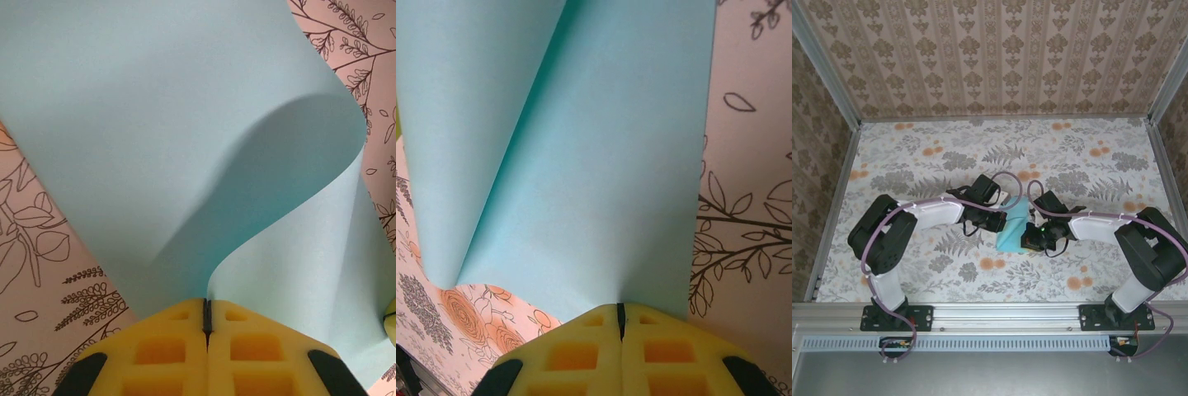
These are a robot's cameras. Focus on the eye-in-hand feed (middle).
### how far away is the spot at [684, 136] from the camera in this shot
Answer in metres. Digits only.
0.062

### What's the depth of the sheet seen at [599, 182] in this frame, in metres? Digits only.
0.078

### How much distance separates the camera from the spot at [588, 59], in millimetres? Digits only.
67

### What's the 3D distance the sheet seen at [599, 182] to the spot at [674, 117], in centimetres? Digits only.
2.5

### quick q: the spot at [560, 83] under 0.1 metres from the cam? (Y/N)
Y

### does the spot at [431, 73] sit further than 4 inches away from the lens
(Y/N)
N

